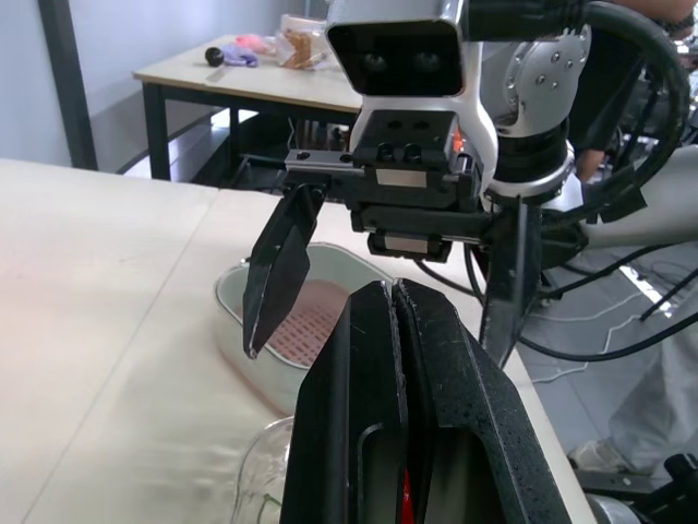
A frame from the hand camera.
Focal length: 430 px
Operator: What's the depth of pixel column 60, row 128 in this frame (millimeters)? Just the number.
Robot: 1034
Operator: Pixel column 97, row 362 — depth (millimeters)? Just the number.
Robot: 382
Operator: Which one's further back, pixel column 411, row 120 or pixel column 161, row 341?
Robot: pixel column 161, row 341
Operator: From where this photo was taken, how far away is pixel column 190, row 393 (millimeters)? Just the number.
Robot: 364
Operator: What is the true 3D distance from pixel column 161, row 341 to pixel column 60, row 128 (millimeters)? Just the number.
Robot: 914
